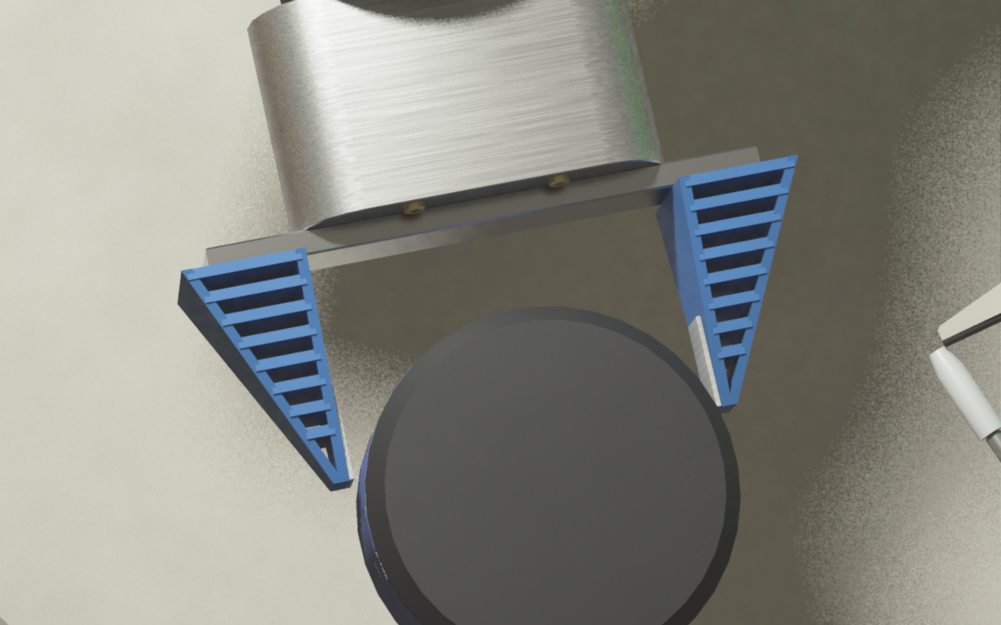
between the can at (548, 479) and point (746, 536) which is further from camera That's point (746, 536).
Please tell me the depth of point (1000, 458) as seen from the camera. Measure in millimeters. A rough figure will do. Roughly 998 mm.
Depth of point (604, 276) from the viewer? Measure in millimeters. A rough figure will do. Looks like 1110 mm.
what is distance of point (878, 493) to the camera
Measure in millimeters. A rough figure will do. It's roughly 1085 mm from the lens.
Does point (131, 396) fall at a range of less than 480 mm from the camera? Nope.
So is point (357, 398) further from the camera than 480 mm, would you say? Yep.
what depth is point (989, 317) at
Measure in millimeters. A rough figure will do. 1000 mm.
